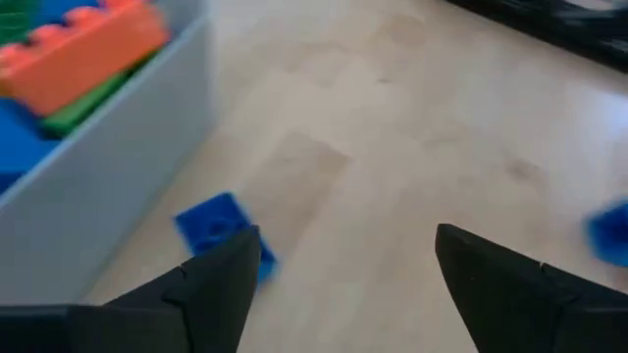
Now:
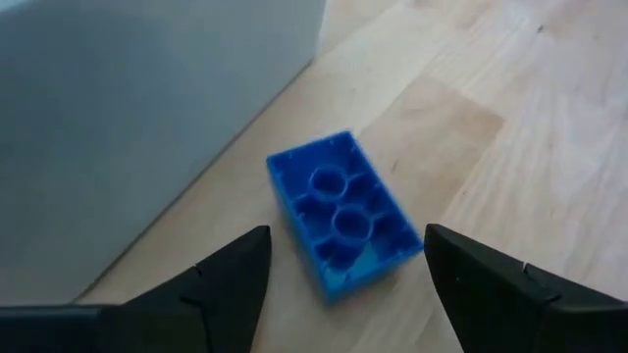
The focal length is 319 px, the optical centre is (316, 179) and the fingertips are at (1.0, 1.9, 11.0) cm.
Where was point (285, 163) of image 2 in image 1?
[187, 220]
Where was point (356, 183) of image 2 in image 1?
[238, 226]
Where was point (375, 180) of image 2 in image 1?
[248, 223]
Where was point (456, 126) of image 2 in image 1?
[315, 169]
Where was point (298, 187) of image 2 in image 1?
[197, 236]
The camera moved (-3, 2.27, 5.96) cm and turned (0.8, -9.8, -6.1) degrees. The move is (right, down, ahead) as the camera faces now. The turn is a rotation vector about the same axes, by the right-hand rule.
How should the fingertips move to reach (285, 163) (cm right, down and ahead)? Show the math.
Same point in image 1: (187, 220)
Lens distortion: small
Without the rotation = (187, 220) rotated by (-0.8, 9.8, 6.1) degrees = (243, 212)
Disparity in y = 212 - 163 = 49 px
Pixels from centre = 212 - 179 = 33 px
Depth = (focal length * move down - pixels from centre * move ahead) / disparity = (319 * 2.27 - 33 * 5.96) / 49 = (724.13 - 196.68) / 49 = 527.45 / 49 = 10.8 cm
Right of the camera = (x - centre x) * depth / focal length = (285 - 316) * 10.8 / 319 = -1.0 cm
Down from the camera = (y - centre y) * depth / focal length = (163 - 179) * 10.8 / 319 = -0.5 cm
From the fingertips = (right, down, depth) - fingertips = (-1.0, -0.5, 10.8) - (1.0, 1.9, 11.0) = (-2.0, -2.4, -0.2) cm
Between the fingers? no
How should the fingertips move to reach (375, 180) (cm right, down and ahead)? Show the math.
Same point in image 1: (248, 223)
Lens distortion: small
Without the rotation = (248, 223) rotated by (-0.8, 9.8, 6.1) degrees = (299, 222)
Disparity in x = 299 - 375 = -76 px
Pixels from centre = 299 - 316 = -17 px
Depth = (focal length * move right - pixels from centre * move ahead) / disparity = (319 * (-3) - (-17) * 5.96) / (-76) = (-957 - (-101.32)) / (-76) = -855.68 / (-76) = 11.3 cm
Right of the camera = (x - centre x) * depth / focal length = (375 - 316) * 11.3 / 319 = 2.1 cm
Down from the camera = (y - centre y) * depth / focal length = (180 - 179) * 11.3 / 319 = 0.0 cm
From the fingertips = (right, down, depth) - fingertips = (2.1, 0.0, 11.3) - (1.0, 1.9, 11.0) = (1.1, -1.9, 0.3) cm
Between the fingers? maybe
